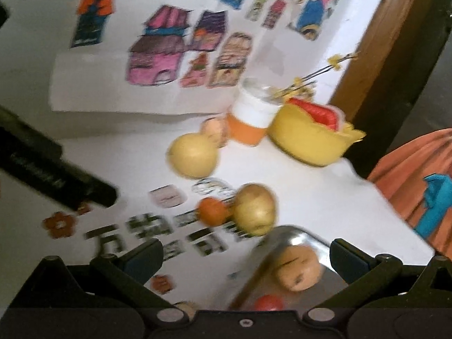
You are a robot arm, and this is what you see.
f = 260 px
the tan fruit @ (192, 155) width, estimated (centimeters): 5.9
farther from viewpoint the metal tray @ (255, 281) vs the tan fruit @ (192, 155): tan fruit
